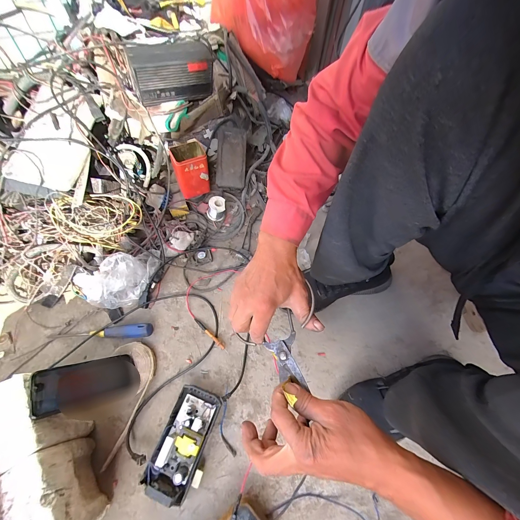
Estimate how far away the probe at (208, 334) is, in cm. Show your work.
Edge pixels: (194, 317), (224, 349)
True size across the view ≈ 10.1 cm
Apparent size = √((224 - 194)² + (349 - 317)²) = 44 px
Focal length ≈ 240 px
Depth = focal length · true size / apparent size = 240 · 10.1 / 44 = 55.1 cm
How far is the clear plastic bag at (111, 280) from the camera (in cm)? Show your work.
Edge pixels: (82, 297), (160, 253)
True size across the view ≈ 22.0 cm
Apparent size = √((160 - 82)² + (297 - 253)²) = 90 px
Depth = focal length · true size / apparent size = 240 · 22.0 / 90 = 58.7 cm
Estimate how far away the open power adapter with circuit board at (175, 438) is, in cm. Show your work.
Edge pixels: (206, 390), (155, 501)
True size across the view ≈ 22.7 cm
Apparent size = √((206 - 155)² + (501 - 390)²) = 122 px
Depth = focal length · true size / apparent size = 240 · 22.7 / 122 = 44.7 cm
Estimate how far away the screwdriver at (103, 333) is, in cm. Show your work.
Edge pixels: (52, 335), (151, 334)
True size across the view ≈ 22.9 cm
Apparent size = √((151 - 52)² + (335 - 334)²) = 99 px
Depth = focal length · true size / apparent size = 240 · 22.9 / 99 = 55.5 cm
